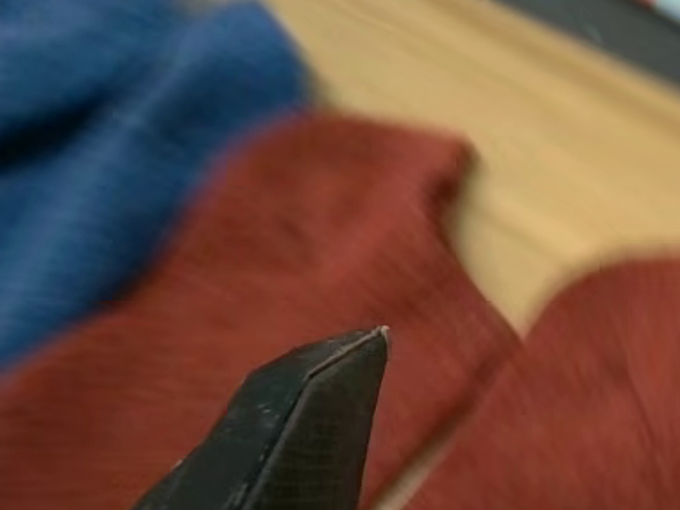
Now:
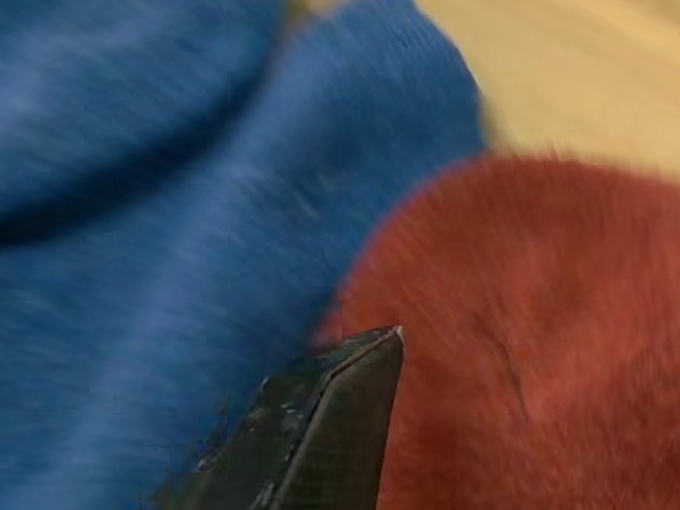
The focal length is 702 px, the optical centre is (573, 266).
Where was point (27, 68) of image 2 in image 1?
out of view
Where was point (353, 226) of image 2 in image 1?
[213, 161]
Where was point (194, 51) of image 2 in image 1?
[107, 40]
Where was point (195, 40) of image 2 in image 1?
[109, 33]
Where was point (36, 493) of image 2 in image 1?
out of view
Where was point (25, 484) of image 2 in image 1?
out of view
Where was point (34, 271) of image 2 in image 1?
out of view
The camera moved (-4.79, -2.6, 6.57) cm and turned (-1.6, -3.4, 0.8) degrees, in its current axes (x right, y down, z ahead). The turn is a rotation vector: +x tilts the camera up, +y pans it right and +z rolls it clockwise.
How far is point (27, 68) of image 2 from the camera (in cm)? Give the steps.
In image 1: out of view, so can't triangulate
Depth ≈ 14.4 cm
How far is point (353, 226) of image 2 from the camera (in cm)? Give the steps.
In image 1: (213, 161)
Lens distortion: small
With the camera's turn undone = (213, 161) rotated by (1.6, 3.4, -0.8) degrees = (261, 149)
Shift in x = 261 - 353 = -92 px
Pixels from centre = 261 - 573 = -312 px
Depth = (focal length · move right - pixels from centre · move ahead) / shift = (702 · (-4.79) - (-312) · 6.57) / (-92) = (-3362.58 - (-2049.84)) / (-92) = -1312.74 / (-92) = 14.3 cm
